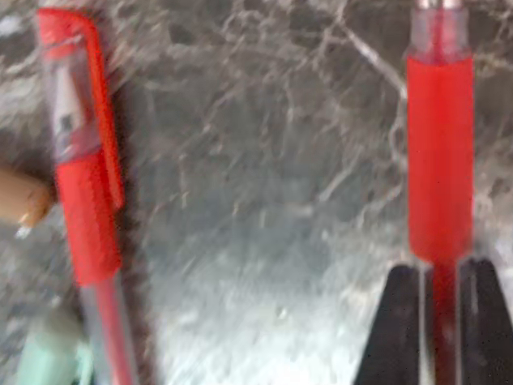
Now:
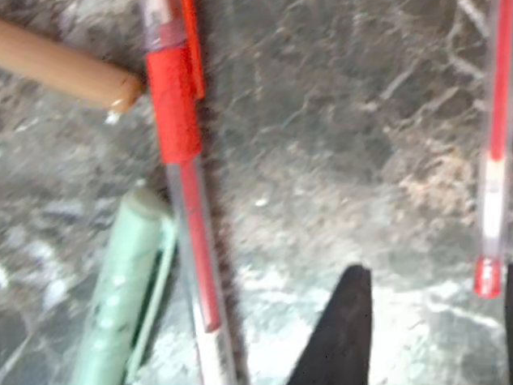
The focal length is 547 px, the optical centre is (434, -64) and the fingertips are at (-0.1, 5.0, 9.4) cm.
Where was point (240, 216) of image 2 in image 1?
[166, 335]
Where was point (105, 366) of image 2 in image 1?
out of view
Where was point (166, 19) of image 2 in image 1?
[78, 124]
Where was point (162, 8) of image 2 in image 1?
[73, 112]
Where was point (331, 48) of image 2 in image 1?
[263, 147]
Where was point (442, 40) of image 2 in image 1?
[383, 136]
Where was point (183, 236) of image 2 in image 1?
[101, 361]
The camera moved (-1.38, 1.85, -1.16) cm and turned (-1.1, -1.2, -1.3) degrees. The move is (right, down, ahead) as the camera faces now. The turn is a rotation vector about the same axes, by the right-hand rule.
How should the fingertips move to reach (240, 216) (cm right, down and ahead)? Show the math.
In image 1: (166, 335)
Lens distortion: small
Without the rotation = (166, 335) rotated by (1.1, 1.2, 1.3) degrees = (175, 309)
Disparity in y = 309 - 216 = 93 px
Pixels from centre = 309 - (-64) = 373 px
Depth = (focal length * move down - pixels from centre * move ahead) / disparity = (547 * 1.85 - 373 * (-1.16)) / 93 = (1011.95 - (-432.68)) / 93 = 1444.63 / 93 = 15.5 cm
Right of the camera ≈ -5.5 cm
Down from the camera ≈ 7.5 cm
Offset = (right, down, depth) - fingertips = (-5.5, 7.5, 15.5) - (-0.1, 5.0, 9.4) = (-5.4, 2.5, 6.1) cm
Between the fingers? no
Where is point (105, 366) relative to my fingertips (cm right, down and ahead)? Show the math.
In image 1: out of view, so can't triangulate
Depth ≈ 15.3 cm
Right of the camera ≈ -9.2 cm
Down from the camera ≈ 11.3 cm
Offset = (right, down, depth) - fingertips = (-9.2, 11.3, 15.3) - (-0.1, 5.0, 9.4) = (-9.1, 6.3, 5.9) cm
Between the fingers? no
